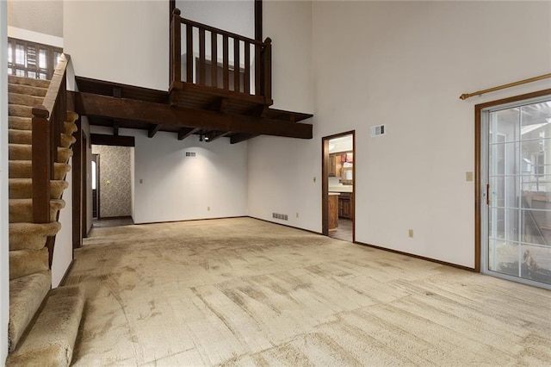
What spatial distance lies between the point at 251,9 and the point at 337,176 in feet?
17.9

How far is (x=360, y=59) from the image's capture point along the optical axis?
4.96 meters

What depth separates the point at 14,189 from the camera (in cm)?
242

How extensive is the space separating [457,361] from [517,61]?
319cm

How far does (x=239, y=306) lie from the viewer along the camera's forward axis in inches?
98.9

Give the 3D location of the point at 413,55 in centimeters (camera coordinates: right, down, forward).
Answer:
(204, -189, 412)

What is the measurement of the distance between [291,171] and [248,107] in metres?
2.32

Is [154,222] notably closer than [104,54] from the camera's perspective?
No

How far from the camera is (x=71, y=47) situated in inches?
157

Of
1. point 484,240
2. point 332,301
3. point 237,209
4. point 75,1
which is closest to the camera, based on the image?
point 332,301

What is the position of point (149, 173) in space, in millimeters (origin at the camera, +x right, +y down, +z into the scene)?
(-3552, -279, 7859)

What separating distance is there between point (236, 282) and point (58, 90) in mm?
2733

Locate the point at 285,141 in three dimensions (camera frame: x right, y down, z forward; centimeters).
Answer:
(26, -109, 727)

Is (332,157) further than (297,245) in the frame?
Yes

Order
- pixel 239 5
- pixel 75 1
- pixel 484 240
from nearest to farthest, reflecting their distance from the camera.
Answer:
pixel 484 240 < pixel 75 1 < pixel 239 5

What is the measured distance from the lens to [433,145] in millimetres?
3879

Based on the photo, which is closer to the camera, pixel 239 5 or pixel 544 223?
pixel 544 223

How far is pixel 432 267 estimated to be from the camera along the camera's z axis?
3641 mm

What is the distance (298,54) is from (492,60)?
3564 mm

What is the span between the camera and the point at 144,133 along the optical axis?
7.82m

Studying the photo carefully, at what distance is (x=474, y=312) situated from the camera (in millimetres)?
2383

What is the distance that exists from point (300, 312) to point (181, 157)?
692cm

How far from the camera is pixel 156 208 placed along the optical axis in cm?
792
